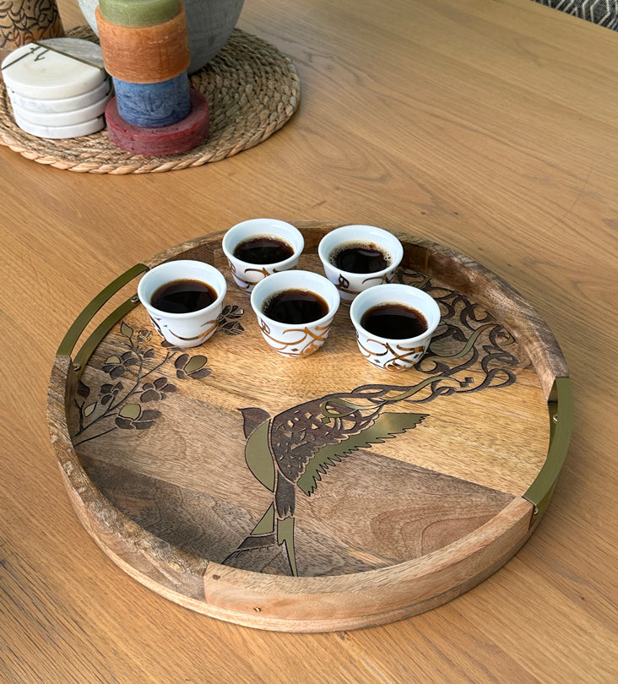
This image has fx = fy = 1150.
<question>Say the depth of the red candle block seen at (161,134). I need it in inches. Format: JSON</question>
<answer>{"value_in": 44.9}</answer>
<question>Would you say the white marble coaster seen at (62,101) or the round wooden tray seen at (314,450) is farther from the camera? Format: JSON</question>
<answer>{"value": "white marble coaster"}</answer>
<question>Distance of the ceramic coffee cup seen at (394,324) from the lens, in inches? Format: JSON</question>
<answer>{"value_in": 35.4}</answer>
